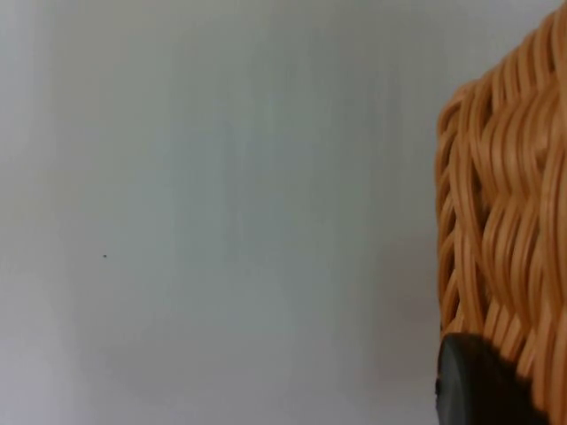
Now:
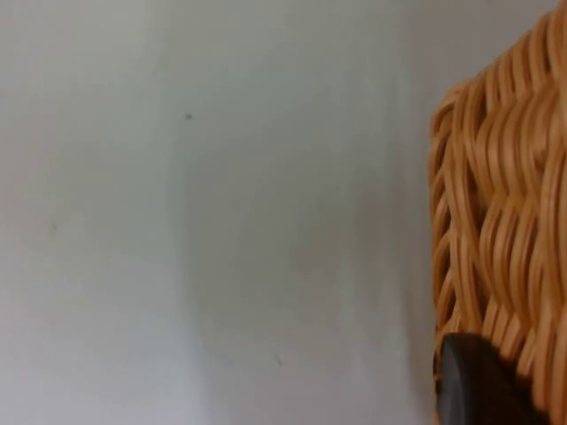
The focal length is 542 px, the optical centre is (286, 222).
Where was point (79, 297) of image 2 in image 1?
out of view
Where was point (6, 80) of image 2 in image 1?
out of view
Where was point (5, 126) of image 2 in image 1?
out of view
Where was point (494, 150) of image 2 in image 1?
moved
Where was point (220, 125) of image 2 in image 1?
out of view
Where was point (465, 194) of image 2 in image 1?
moved
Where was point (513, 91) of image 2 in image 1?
moved
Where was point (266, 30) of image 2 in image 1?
out of view
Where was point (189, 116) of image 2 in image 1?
out of view
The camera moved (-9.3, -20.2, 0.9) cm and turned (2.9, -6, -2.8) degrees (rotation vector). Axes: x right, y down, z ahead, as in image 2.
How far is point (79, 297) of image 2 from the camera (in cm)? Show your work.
Same point in image 1: out of view, so can't triangulate
Depth ≈ 15.9 cm
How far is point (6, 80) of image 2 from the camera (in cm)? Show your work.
Same point in image 1: out of view, so can't triangulate
Depth ≈ 15.3 cm
